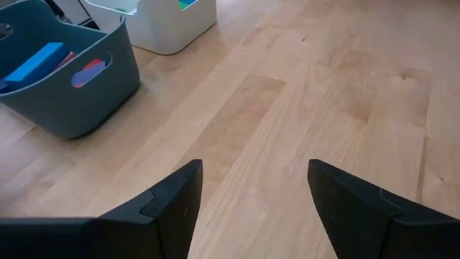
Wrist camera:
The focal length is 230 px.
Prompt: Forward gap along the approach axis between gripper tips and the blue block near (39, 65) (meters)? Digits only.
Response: 0.179

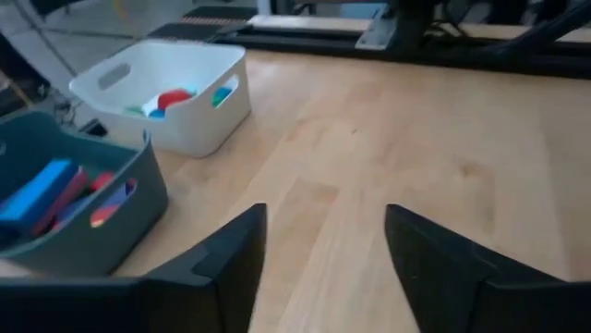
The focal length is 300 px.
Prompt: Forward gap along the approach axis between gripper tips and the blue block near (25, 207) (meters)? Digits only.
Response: 0.143

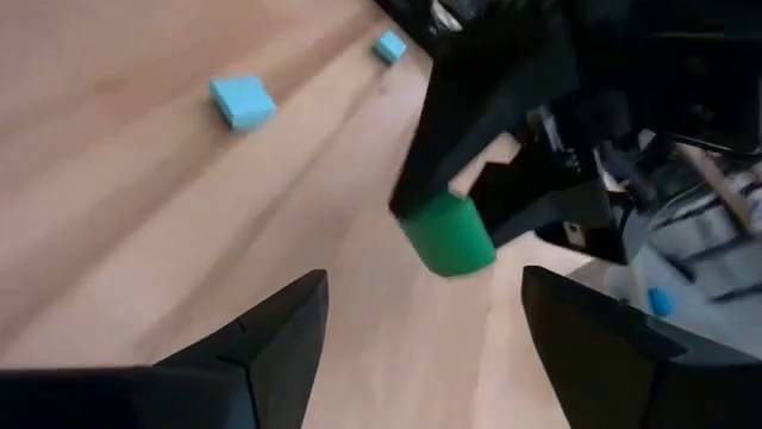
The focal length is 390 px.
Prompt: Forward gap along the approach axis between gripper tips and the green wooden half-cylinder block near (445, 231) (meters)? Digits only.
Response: 0.024

